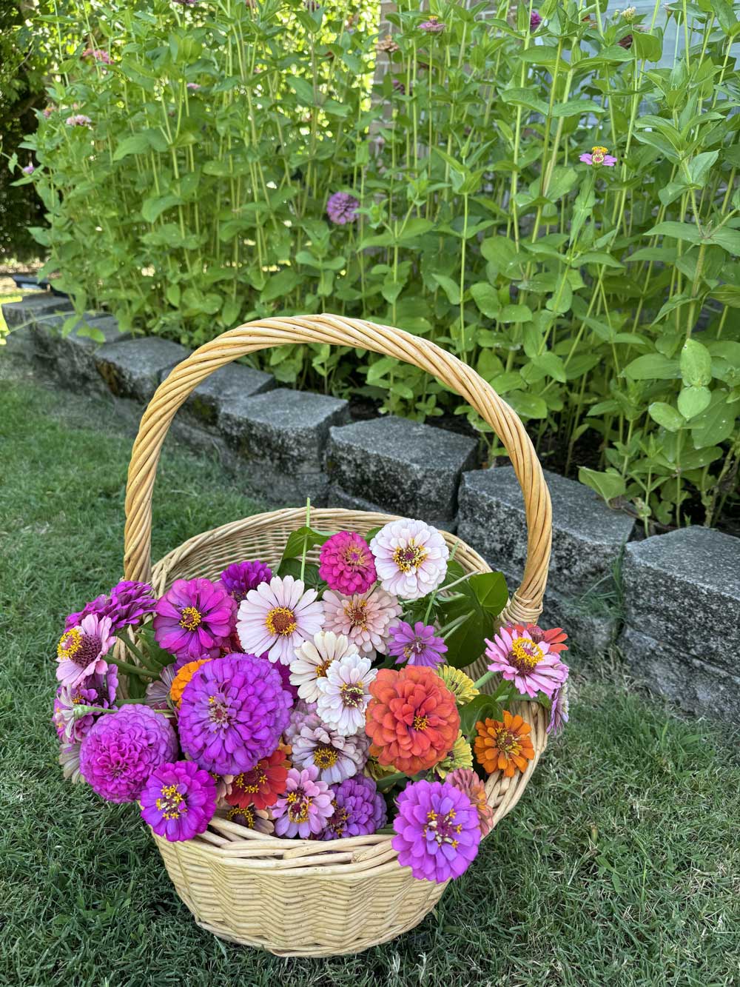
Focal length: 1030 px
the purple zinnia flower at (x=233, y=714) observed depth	72 centimeters
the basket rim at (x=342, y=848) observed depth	72 centimeters
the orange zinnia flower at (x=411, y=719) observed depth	71 centimeters
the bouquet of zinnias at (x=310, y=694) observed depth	79 centimeters
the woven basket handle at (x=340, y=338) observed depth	82 centimeters
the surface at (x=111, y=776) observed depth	72 centimeters
